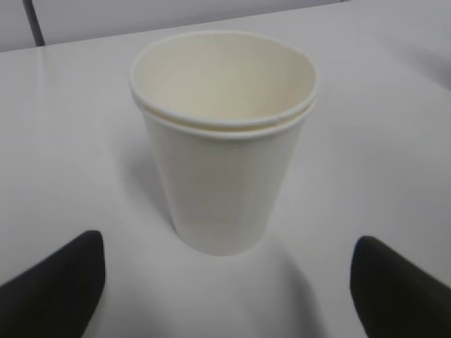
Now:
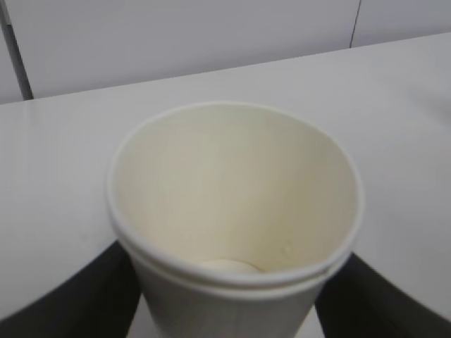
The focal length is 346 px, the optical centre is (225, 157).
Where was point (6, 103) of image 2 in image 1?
[21, 49]
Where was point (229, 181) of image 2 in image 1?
[215, 97]
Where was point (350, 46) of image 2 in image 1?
[344, 1]
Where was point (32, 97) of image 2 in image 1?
[45, 44]
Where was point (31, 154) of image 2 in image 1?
[48, 91]
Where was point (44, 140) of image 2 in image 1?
[58, 80]
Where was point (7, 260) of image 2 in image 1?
[38, 167]
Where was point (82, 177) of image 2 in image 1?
[94, 109]
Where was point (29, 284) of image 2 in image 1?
[58, 183]
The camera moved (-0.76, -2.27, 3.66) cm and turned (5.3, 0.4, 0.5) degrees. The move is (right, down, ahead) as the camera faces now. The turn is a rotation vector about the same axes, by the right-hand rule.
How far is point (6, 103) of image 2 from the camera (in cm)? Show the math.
Match in image 1: (21, 49)
Lens distortion: small
Corrected for the turn = (21, 49) rotated by (-5.3, -0.4, -0.5) degrees = (22, 85)
Disparity in y = 85 - 103 = -18 px
Pixels from centre = 85 - 157 = -72 px
Depth = (focal length * move down - pixels from centre * move ahead) / disparity = (346 * (-2.27) - (-72) * 3.66) / (-18) = (-785.42 - (-263.52)) / (-18) = -521.9 / (-18) = 29.0 cm
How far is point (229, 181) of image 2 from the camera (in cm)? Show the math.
Match in image 1: (215, 97)
Lens distortion: small
Corrected for the turn = (215, 97) rotated by (-5.3, -0.4, -0.5) degrees = (212, 130)
Disparity in y = 130 - 181 = -51 px
Pixels from centre = 130 - 157 = -27 px
Depth = (focal length * move down - pixels from centre * move ahead) / disparity = (346 * (-2.27) - (-27) * 3.66) / (-51) = (-785.42 - (-98.82)) / (-51) = -686.6 / (-51) = 13.5 cm
